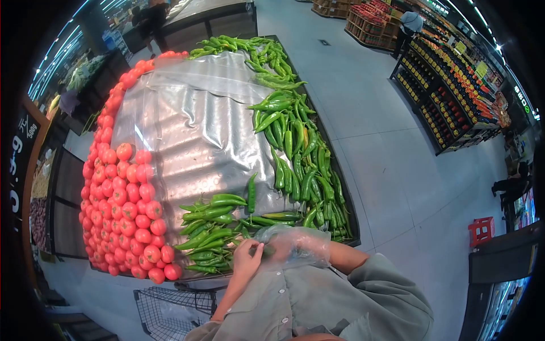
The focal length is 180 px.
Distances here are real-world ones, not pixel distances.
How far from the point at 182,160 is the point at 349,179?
161.6 centimetres

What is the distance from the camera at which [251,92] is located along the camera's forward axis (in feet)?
2.451

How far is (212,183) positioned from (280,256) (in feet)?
1.074

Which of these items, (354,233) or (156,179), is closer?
(156,179)

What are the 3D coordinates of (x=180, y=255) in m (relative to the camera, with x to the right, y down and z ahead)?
(-0.405, 0.319, 0.581)

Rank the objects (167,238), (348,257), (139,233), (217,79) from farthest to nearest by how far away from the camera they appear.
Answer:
(217,79) > (167,238) > (139,233) > (348,257)

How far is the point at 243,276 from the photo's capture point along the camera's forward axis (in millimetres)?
431

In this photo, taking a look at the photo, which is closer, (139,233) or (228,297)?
(228,297)

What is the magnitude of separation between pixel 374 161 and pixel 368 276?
1.707m

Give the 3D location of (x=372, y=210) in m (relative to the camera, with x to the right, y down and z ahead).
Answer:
(0.964, 0.341, 1.599)

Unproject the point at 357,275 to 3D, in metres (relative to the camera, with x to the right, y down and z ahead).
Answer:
(0.189, 0.235, 0.345)

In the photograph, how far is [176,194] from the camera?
562mm

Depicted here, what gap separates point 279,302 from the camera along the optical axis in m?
0.267

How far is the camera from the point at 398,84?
2.204 metres

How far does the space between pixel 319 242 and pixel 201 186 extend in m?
0.425

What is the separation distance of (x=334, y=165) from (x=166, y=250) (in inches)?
29.57

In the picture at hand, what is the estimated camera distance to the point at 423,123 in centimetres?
189.3

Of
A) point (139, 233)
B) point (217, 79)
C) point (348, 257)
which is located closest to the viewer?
point (348, 257)

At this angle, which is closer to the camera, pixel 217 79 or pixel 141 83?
pixel 141 83

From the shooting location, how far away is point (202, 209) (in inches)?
20.62

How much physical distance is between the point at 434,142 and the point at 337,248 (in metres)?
2.636

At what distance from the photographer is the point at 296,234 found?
1.468 feet

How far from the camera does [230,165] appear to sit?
0.578 m
